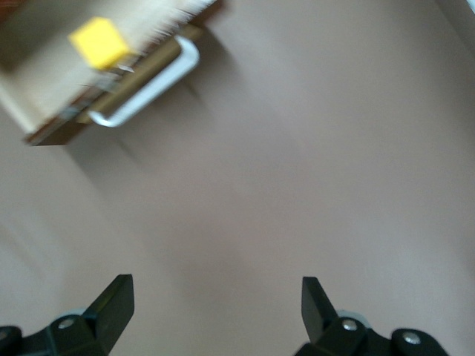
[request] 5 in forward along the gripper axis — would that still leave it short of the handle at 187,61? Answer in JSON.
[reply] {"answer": true}
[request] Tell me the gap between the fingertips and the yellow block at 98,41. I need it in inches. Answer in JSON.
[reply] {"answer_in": 13.9}
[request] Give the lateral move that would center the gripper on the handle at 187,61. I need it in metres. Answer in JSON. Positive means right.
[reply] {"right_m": -0.056}
